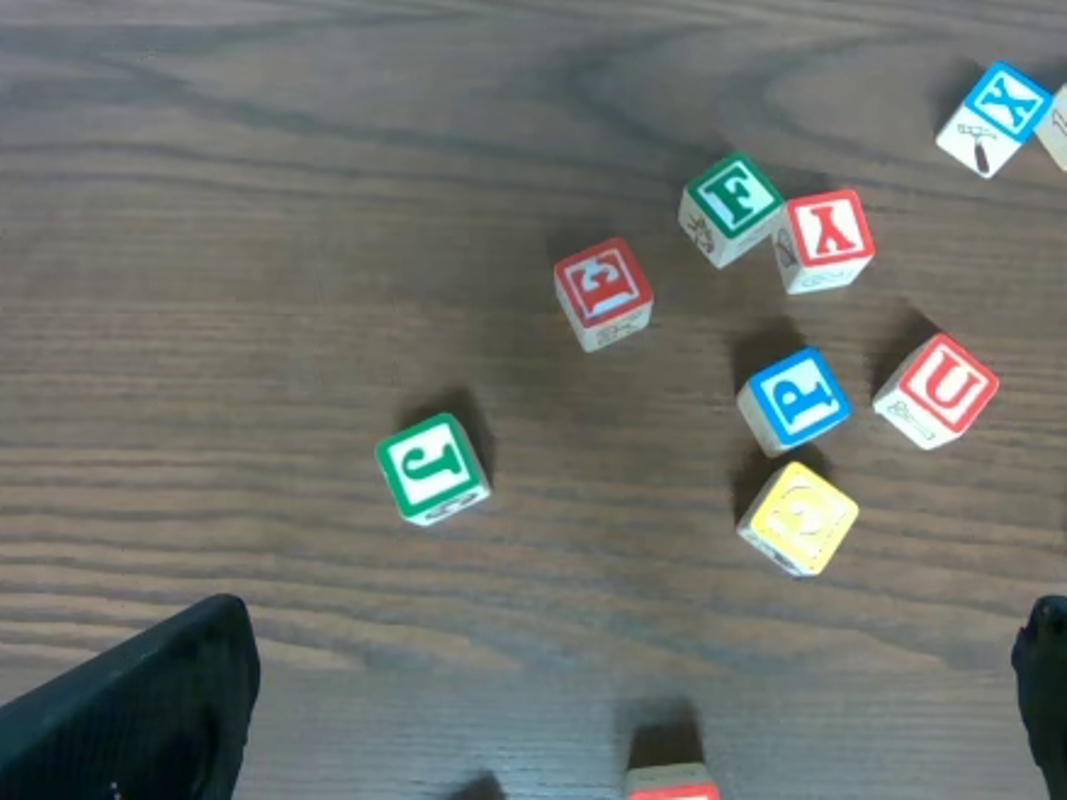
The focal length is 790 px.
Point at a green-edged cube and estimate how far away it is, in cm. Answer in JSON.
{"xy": [438, 482], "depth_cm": 28.2}
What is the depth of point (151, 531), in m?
0.302
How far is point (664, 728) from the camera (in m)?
0.291
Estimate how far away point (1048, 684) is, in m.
0.087
